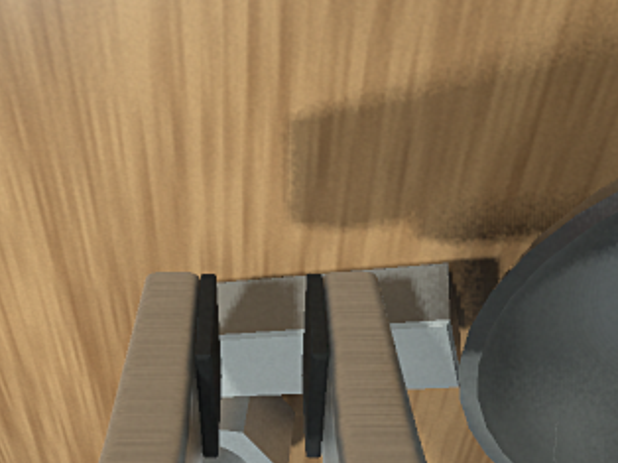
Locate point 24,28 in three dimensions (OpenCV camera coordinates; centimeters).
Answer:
(-4.6, -3.2, 12.4)

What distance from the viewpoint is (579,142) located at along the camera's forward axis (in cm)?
13.0

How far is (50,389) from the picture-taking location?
19.7 cm

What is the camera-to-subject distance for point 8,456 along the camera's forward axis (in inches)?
8.81

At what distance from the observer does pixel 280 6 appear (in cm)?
11.8

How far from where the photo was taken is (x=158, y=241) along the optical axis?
0.511 ft

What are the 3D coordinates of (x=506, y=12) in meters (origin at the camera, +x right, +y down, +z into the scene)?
(0.028, -0.031, 0.115)

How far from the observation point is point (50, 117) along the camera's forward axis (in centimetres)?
13.6

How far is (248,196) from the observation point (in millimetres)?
145

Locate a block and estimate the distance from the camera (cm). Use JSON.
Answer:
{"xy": [278, 318], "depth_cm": 15.1}

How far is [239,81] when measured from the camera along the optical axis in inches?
5.03

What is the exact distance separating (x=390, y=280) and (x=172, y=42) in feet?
0.197
